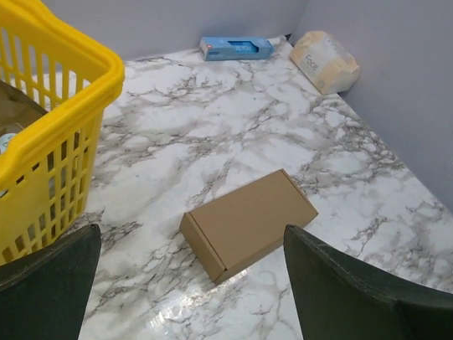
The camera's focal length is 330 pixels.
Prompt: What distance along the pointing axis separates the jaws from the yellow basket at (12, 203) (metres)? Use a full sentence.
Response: To be level with the yellow basket at (12, 203), the gripper must still advance 0.074 metres.

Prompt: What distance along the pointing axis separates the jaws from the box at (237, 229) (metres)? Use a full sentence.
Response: To be level with the box at (237, 229), the gripper must still advance 0.160 metres.

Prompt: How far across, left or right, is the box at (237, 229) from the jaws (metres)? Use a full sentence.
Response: Seen from the wrist camera, the box at (237, 229) is offset from the fingertips by 0.050 metres to the right.

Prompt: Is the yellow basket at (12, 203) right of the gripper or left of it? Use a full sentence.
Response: To line up with the yellow basket at (12, 203), the gripper must shift left.

